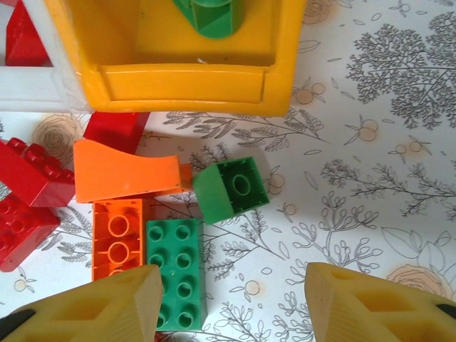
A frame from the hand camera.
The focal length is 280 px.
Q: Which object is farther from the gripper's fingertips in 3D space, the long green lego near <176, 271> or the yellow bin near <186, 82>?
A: The yellow bin.
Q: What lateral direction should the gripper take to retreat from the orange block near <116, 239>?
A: Right.
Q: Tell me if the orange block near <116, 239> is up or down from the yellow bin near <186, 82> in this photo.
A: Down.
